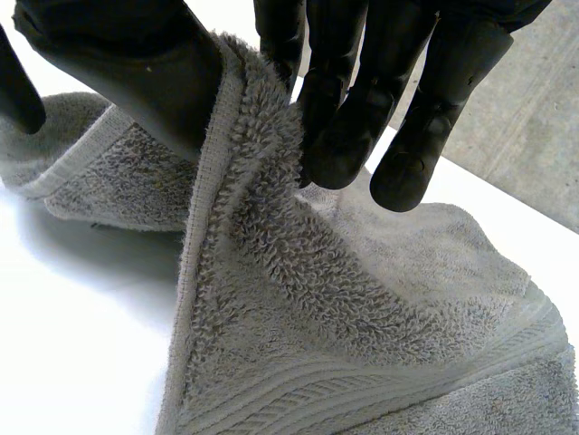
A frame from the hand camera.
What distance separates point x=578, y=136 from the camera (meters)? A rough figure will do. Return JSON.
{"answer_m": 0.52}
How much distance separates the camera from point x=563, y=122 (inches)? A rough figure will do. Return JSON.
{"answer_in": 21}
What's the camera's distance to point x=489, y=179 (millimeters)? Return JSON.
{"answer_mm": 620}
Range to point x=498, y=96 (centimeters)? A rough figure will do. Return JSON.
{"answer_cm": 59}
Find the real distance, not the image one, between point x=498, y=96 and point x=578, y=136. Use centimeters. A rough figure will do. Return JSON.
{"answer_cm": 13}
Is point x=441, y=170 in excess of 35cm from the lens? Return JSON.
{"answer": true}
